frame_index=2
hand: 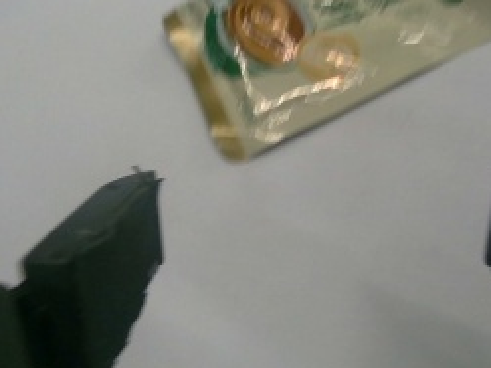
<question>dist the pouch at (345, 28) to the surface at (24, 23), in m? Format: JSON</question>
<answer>{"answer_m": 0.240}</answer>
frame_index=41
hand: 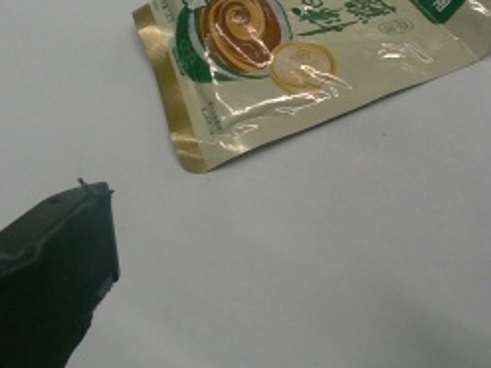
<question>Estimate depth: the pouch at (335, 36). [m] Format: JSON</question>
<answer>{"answer_m": 0.195}</answer>
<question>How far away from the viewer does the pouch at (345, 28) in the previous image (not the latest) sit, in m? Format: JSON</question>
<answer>{"answer_m": 0.205}</answer>
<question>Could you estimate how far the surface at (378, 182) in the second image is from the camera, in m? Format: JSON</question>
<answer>{"answer_m": 0.158}</answer>
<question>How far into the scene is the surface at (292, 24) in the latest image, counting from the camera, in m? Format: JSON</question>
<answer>{"answer_m": 0.200}</answer>
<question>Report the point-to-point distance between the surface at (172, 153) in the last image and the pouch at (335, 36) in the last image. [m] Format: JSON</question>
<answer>{"answer_m": 0.091}</answer>
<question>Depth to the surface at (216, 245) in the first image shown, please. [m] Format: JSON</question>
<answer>{"answer_m": 0.175}</answer>
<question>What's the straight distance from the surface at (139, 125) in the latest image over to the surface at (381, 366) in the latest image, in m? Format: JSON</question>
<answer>{"answer_m": 0.143}</answer>
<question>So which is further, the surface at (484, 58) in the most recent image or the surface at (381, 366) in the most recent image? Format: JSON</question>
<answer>{"answer": "surface at (484, 58) in the most recent image"}</answer>
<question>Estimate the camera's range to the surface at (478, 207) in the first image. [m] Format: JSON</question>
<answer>{"answer_m": 0.150}</answer>
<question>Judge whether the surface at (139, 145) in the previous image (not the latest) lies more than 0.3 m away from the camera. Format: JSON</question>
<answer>{"answer": false}</answer>
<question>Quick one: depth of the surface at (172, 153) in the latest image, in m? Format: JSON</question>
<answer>{"answer_m": 0.190}</answer>
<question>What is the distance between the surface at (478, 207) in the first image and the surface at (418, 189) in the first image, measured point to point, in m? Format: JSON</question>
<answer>{"answer_m": 0.022}</answer>
